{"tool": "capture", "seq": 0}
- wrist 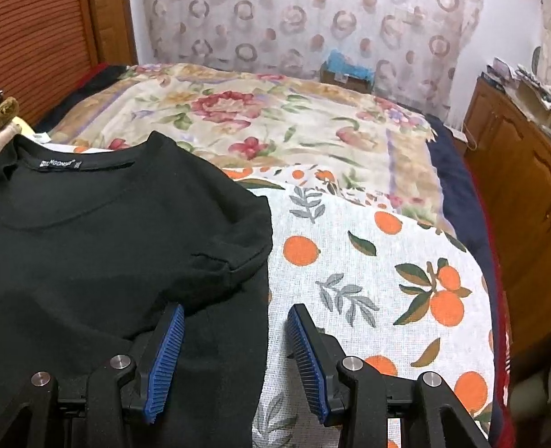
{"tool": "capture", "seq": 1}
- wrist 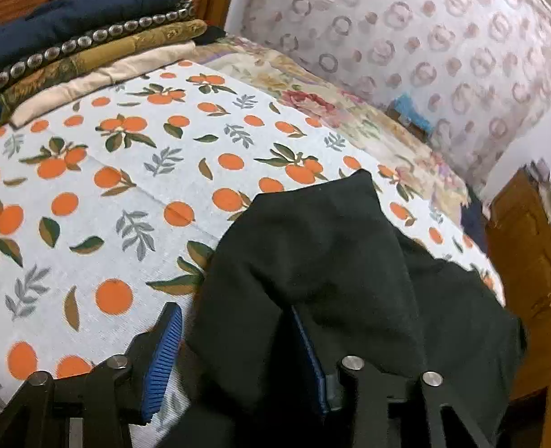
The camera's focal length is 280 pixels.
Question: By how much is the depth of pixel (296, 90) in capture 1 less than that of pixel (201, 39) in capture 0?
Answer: 54.2 cm

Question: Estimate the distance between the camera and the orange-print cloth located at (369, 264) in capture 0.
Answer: 15.6 cm

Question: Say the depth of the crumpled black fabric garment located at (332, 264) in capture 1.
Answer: 12.5 cm

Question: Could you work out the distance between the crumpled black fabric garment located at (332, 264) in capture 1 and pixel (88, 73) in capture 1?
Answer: 31.2 cm

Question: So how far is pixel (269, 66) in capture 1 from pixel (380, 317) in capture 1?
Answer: 126.8 cm

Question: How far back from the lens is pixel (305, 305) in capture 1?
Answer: 11.2 cm

